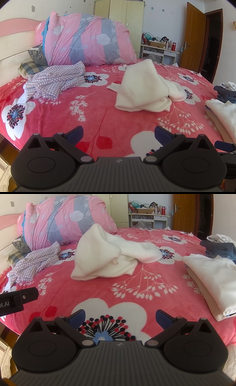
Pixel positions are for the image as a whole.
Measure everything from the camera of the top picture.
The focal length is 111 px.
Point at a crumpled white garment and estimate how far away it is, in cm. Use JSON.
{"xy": [141, 87], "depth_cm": 39.2}
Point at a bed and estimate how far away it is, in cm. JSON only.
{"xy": [103, 118], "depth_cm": 38.3}
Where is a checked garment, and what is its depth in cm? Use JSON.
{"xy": [56, 79], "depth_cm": 48.5}
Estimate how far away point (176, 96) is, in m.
0.49
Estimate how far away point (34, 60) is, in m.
0.67
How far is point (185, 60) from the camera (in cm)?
201.0
